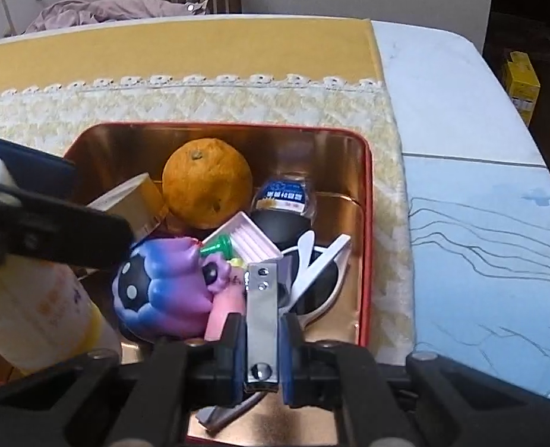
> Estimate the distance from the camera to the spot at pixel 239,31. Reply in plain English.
Somewhere near 0.50 meters.
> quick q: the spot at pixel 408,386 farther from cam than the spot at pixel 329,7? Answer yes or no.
No.
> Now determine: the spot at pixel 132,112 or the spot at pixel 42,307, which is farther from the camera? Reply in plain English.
The spot at pixel 132,112 lies farther out.
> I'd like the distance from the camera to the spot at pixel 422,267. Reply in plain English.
It's roughly 0.26 meters from the lens.
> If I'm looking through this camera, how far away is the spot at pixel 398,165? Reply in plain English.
Depth: 0.32 meters.
